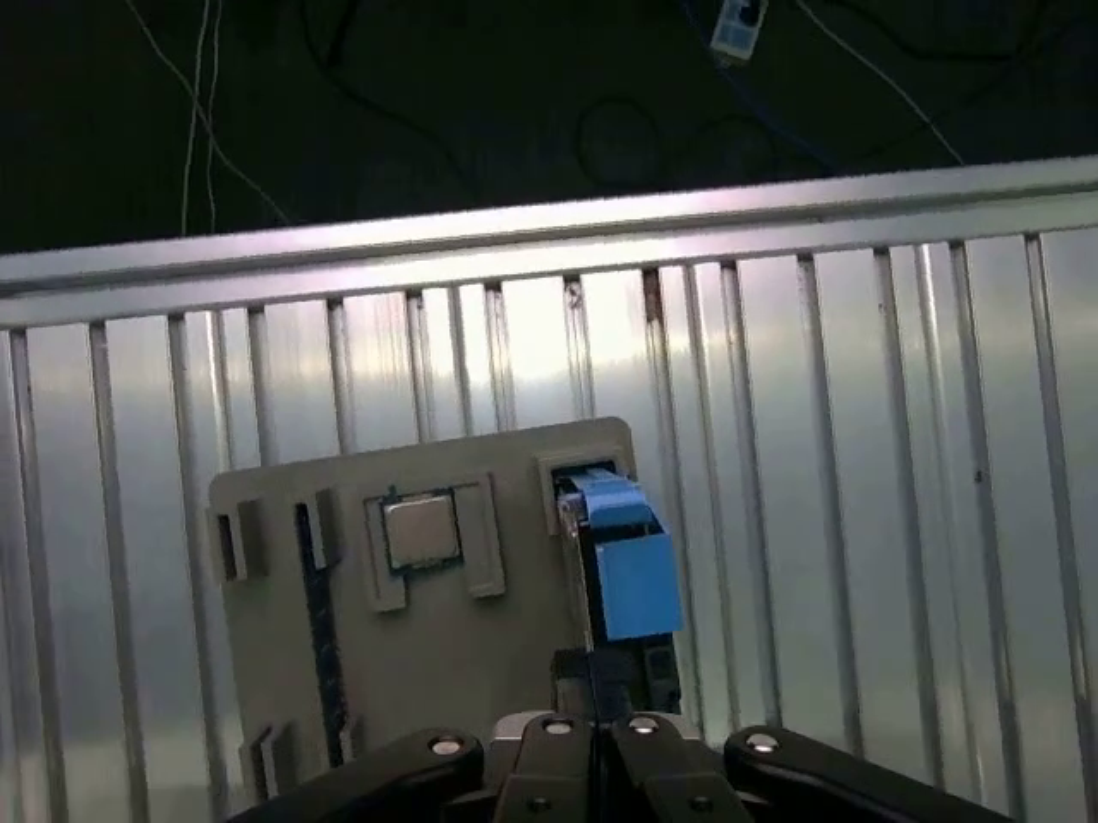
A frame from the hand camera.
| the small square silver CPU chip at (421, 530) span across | 3.3 cm |
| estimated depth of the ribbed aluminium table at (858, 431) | 34.7 cm |
